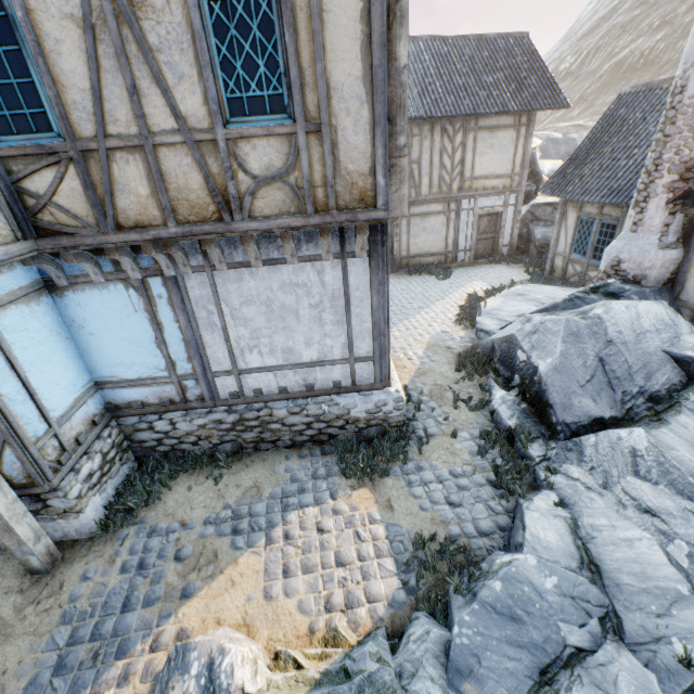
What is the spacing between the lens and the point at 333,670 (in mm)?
3246

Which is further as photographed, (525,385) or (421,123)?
(421,123)

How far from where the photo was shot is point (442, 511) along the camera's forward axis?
16.9ft

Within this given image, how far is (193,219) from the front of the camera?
165 inches

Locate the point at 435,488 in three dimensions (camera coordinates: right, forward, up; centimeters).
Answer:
(140, 552, -225)

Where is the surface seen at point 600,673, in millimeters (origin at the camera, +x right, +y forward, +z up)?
(2397, 3285, -3095)

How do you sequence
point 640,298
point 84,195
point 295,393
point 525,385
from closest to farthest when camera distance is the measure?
1. point 84,195
2. point 295,393
3. point 525,385
4. point 640,298

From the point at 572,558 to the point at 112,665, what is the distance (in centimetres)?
541

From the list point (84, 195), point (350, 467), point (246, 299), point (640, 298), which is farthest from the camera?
point (640, 298)

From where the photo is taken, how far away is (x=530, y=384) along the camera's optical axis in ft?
22.3

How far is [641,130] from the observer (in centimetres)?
1037

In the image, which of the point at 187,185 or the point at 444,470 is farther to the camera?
the point at 444,470

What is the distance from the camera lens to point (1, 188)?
3.81m

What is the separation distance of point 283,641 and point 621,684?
3322 millimetres

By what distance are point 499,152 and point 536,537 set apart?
14700 millimetres

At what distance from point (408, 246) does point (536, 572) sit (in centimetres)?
1332

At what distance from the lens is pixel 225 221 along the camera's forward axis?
13.8 ft

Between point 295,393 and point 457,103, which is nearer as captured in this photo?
point 295,393

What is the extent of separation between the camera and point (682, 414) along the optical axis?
20.7 feet

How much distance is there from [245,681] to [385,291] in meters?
4.77

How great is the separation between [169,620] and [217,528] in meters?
1.19

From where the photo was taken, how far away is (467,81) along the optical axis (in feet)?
44.0

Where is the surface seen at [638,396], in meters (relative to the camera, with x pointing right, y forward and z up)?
(5.37, 6.40, -0.91)
